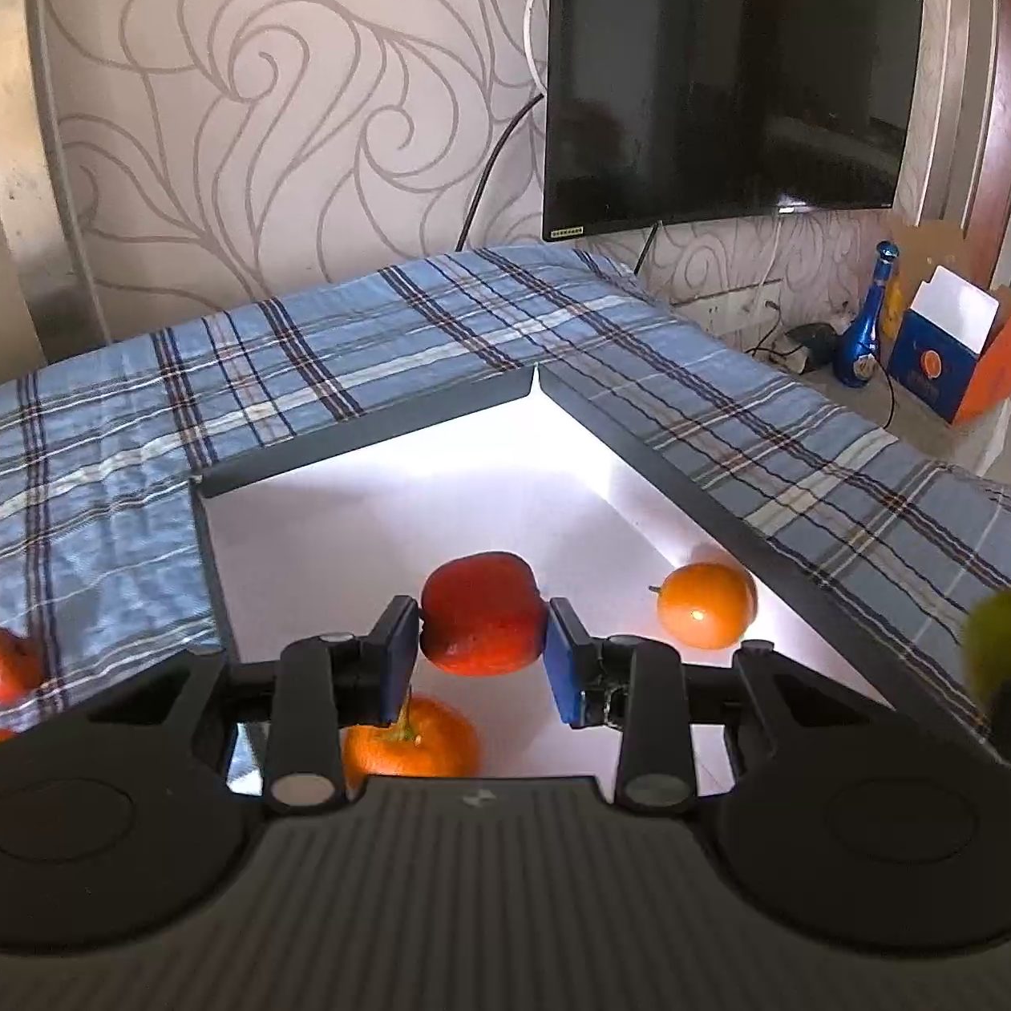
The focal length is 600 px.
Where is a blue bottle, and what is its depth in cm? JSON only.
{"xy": [858, 346], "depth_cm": 101.0}
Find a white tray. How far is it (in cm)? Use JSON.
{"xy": [403, 499], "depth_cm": 26.9}
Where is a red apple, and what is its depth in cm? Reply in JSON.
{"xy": [481, 612], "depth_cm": 13.7}
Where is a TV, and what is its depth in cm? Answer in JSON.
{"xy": [724, 90], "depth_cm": 58.7}
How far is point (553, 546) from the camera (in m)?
0.247
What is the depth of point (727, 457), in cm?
30.0
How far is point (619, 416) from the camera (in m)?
0.329
